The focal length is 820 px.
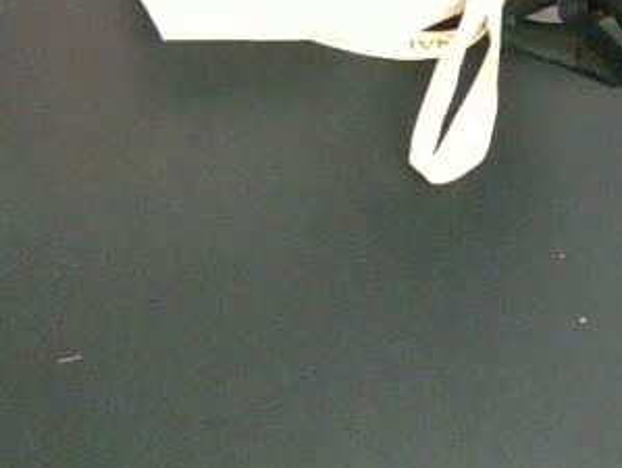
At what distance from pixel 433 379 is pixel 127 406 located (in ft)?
0.374

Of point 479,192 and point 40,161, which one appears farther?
point 479,192

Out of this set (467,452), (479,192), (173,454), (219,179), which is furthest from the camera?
(479,192)

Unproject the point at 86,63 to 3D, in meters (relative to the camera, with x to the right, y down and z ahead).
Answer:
(-0.090, -0.068, 0.345)

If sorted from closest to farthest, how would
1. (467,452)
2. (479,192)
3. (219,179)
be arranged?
(467,452) → (219,179) → (479,192)

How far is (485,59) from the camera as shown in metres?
0.393

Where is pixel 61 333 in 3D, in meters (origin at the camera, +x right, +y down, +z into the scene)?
(-0.084, 0.034, 0.285)

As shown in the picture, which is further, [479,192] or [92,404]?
[479,192]

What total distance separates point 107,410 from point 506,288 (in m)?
0.170

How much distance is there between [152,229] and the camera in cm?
31.5

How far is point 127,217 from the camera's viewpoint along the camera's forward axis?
0.314m

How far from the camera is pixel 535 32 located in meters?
0.385

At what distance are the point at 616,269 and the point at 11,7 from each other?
284 mm

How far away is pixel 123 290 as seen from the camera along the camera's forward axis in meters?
0.299

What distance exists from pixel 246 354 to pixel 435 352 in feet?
0.248

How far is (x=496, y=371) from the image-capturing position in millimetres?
321

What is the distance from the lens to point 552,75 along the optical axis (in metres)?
0.422

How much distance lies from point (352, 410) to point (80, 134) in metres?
0.149

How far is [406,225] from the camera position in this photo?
0.346 m

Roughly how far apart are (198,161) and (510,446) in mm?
167

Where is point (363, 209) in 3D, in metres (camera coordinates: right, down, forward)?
(0.022, -0.010, 0.345)

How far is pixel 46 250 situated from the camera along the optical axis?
11.78 inches

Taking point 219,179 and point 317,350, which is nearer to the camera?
point 317,350
